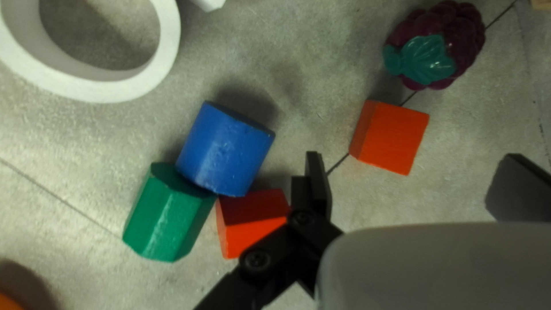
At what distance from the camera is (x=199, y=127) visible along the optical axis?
15.8cm

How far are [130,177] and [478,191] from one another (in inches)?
11.67

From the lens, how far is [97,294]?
7.63 inches

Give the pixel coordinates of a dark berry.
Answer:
(436, 46)

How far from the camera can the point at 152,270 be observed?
201mm

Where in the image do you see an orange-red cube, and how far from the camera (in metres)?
[390,138], 0.187 metres

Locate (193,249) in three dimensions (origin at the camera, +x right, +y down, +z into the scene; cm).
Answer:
(-5.5, 6.3, 20.6)

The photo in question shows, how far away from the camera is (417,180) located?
0.255 m

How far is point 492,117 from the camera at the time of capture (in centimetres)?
25.9

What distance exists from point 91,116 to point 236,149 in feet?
0.253

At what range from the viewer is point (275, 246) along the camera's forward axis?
0.102 m

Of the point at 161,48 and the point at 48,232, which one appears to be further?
the point at 48,232

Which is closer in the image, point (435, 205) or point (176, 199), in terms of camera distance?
point (176, 199)

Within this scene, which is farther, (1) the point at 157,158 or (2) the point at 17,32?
(1) the point at 157,158

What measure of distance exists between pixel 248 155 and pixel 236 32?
0.223 ft

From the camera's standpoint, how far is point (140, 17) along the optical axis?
15.1 centimetres

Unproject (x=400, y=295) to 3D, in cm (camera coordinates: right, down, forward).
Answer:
(2.7, 3.0, 6.5)

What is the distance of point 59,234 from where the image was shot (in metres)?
0.174

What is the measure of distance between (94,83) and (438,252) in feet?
0.426
